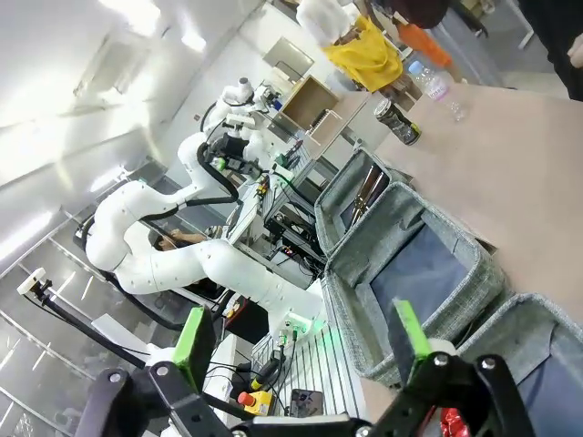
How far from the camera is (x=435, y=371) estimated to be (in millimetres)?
91

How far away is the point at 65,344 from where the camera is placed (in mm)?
2864

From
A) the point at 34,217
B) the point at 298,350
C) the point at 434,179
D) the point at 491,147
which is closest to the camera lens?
the point at 491,147

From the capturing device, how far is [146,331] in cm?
378.2

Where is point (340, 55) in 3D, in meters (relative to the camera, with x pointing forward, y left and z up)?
(2.159, -0.343, 1.229)

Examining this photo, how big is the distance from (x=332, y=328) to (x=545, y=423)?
0.703 m

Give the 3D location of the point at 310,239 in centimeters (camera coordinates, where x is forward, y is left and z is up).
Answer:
(239.4, -12.7, -10.4)

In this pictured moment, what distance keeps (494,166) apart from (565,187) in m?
0.167

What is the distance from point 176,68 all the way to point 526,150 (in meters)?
4.144

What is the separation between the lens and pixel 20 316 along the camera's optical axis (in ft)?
8.685

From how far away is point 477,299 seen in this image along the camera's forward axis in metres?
0.332

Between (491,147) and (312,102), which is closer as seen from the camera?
(491,147)

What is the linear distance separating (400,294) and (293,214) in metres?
1.815

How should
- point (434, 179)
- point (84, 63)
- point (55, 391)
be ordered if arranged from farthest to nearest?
point (55, 391) > point (84, 63) > point (434, 179)

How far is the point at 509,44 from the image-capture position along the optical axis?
2131 millimetres

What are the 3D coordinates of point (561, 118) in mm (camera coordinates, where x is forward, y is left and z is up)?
(401, -448, 178)

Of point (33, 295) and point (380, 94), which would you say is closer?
point (33, 295)

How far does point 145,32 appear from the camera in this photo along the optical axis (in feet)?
7.800

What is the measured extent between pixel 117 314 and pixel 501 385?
14.266 ft

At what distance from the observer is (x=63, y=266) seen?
346.6 centimetres

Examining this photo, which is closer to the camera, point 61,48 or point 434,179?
point 434,179

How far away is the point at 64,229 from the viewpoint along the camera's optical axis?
3.760 meters

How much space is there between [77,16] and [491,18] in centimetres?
384.6
